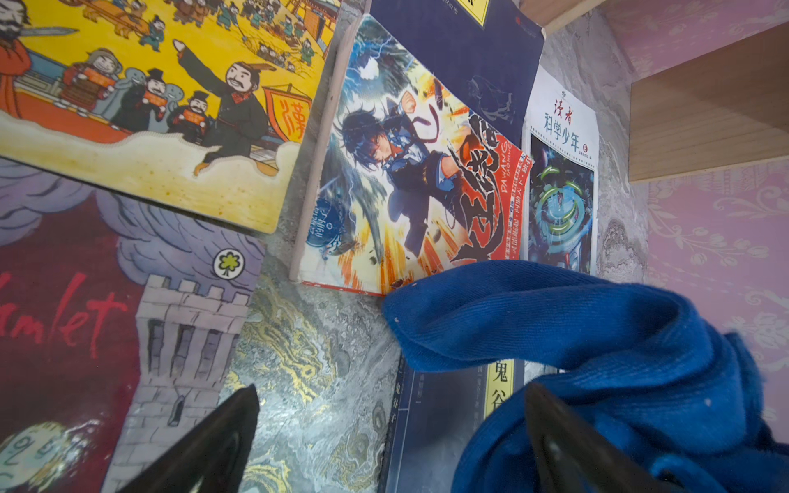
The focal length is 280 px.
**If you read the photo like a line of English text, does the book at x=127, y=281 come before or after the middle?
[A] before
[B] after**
A

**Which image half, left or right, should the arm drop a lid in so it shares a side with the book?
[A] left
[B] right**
A

